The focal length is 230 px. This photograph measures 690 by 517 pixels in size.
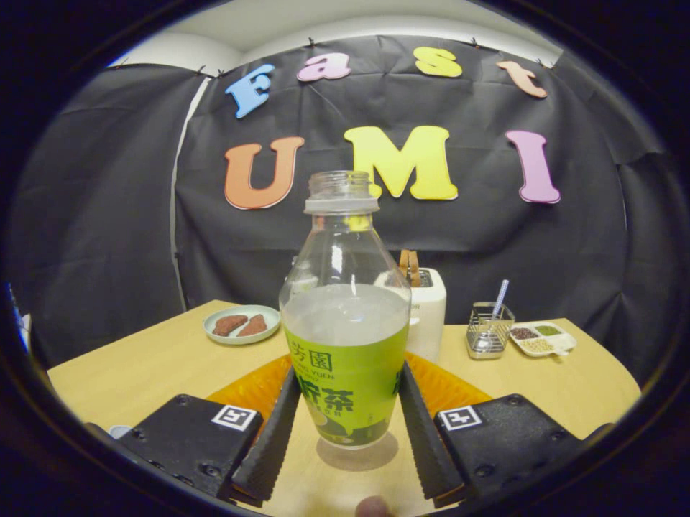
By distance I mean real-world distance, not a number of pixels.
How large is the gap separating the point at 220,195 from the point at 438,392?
922 millimetres

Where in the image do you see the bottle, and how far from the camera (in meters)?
(346, 324), 0.092 meters

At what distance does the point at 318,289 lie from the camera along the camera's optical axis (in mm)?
98

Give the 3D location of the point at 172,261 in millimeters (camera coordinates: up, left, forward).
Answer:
(-7, 732, 781)

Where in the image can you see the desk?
(138, 367)

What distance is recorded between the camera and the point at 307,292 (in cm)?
9.9

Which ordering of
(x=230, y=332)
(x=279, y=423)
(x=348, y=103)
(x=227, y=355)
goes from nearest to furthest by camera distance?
(x=279, y=423) → (x=227, y=355) → (x=230, y=332) → (x=348, y=103)

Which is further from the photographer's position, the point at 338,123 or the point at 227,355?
the point at 338,123

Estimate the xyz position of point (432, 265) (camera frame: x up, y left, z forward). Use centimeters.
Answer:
(-2.2, -25.5, 64.4)

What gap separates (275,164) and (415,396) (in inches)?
32.56

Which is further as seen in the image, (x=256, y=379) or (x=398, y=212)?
(x=398, y=212)

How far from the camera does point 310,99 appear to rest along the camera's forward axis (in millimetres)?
688

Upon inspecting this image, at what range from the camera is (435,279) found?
422 millimetres

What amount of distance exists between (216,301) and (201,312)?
139 millimetres

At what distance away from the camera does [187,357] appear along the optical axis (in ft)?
1.191

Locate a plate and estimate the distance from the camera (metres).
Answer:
(241, 324), 0.546 metres

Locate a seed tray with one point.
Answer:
(543, 338)

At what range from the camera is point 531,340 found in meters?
0.355

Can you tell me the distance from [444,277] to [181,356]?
72.8 centimetres

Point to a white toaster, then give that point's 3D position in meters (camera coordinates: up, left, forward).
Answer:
(425, 316), at (-0.107, -0.130, 0.347)

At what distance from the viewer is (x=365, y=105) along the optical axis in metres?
0.656

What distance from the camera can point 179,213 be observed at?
0.788m

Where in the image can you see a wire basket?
[489, 333]
